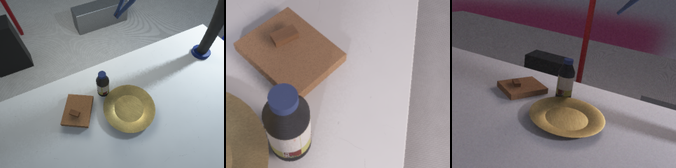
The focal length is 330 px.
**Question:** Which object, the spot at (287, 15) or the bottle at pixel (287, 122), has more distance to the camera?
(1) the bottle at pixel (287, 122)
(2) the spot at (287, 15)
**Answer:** (2) the spot at (287, 15)

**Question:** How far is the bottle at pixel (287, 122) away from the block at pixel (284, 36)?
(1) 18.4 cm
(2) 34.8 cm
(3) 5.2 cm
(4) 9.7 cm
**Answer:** (1) 18.4 cm

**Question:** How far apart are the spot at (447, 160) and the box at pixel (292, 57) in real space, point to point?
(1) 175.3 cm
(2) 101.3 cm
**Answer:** (2) 101.3 cm

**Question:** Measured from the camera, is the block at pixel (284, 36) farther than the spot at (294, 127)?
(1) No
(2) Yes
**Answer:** (2) Yes

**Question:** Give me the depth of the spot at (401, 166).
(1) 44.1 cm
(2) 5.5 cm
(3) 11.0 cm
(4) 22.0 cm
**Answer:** (1) 44.1 cm

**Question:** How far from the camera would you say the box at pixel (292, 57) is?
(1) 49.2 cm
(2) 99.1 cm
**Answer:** (1) 49.2 cm

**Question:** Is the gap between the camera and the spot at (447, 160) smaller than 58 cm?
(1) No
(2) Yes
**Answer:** (1) No

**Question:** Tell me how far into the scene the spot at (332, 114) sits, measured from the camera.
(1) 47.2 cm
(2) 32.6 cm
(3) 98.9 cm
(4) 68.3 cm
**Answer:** (1) 47.2 cm

